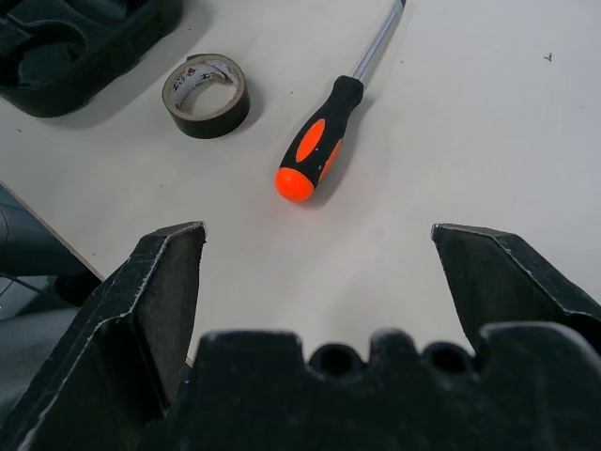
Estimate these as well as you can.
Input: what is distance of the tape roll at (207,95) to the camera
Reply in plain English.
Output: The range from the camera to the tape roll at (207,95) is 24.3 centimeters.
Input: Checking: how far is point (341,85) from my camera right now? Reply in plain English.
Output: Relative to the camera, point (341,85) sits at a depth of 22.5 centimeters.
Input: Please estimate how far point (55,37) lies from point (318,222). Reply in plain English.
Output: Taking depth into account, point (55,37) and point (318,222) are 21.4 centimeters apart.
